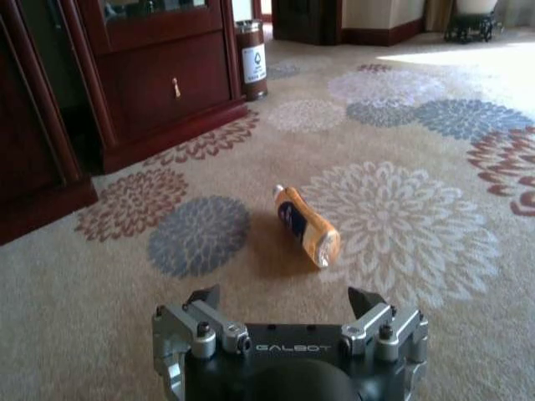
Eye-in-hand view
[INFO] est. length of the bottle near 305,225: 20.4 centimetres
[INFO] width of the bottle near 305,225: 6.1 centimetres
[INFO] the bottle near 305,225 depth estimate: 53.4 centimetres
